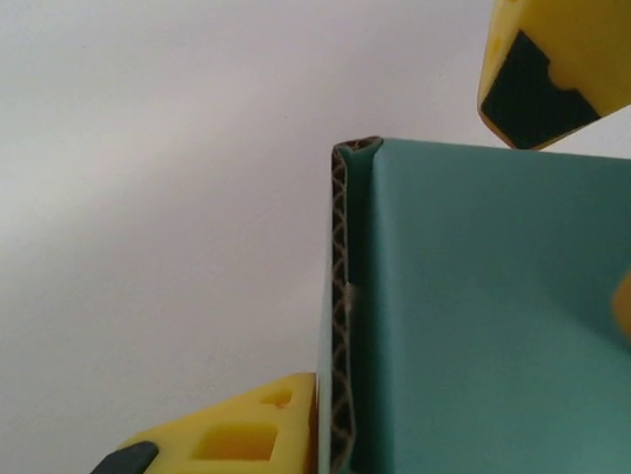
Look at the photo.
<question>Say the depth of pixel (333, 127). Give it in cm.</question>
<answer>21.3 centimeters</answer>
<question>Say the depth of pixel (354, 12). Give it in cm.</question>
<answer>28.2 centimeters</answer>
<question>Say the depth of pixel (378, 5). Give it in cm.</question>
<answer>29.0 centimeters</answer>
